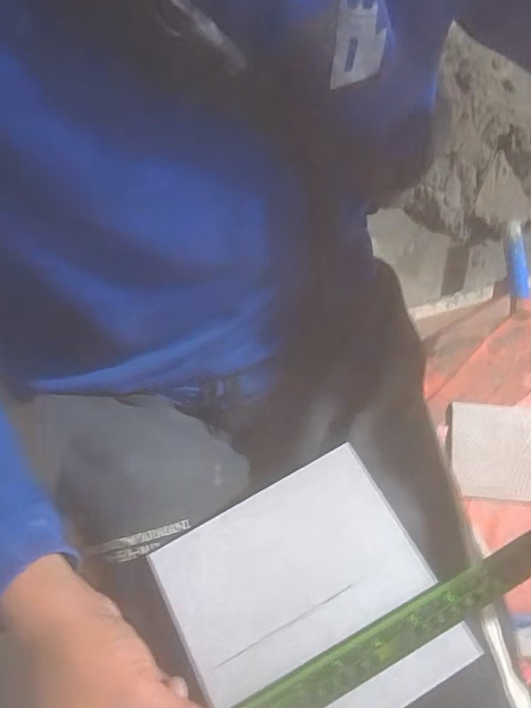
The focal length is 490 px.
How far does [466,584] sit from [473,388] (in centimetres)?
59.4

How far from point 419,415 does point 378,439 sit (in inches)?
1.88

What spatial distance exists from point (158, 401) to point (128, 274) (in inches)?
5.22

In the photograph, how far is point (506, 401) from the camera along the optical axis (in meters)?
0.780

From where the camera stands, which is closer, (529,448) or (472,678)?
(472,678)

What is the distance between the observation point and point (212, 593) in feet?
0.957

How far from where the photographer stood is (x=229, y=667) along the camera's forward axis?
0.883ft

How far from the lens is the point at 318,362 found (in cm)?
39.0

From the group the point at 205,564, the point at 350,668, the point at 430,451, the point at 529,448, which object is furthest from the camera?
the point at 529,448

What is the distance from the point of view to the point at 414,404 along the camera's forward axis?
375 millimetres

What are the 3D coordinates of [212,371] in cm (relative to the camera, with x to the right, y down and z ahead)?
(-4.2, 1.7, 40.8)

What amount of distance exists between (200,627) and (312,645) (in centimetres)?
6.8

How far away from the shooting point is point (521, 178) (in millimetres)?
844

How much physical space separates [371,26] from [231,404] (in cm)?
26.8

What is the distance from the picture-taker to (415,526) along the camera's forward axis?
0.983 feet

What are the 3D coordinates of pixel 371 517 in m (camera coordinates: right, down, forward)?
(0.068, 0.105, 0.300)

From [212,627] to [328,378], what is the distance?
0.638ft

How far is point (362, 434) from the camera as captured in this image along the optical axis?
345 millimetres

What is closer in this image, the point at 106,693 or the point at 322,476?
the point at 106,693

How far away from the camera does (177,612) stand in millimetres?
289

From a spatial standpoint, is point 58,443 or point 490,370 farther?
point 490,370

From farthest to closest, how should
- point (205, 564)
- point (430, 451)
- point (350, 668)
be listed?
point (430, 451) > point (205, 564) > point (350, 668)

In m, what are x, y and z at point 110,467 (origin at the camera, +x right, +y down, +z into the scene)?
(-0.109, 0.083, 0.353)
